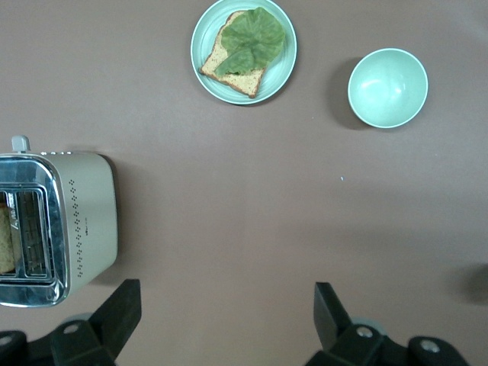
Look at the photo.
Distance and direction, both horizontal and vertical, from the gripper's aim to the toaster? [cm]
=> left 28.3 cm, up 0.1 cm
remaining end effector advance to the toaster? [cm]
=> around 29.3 cm
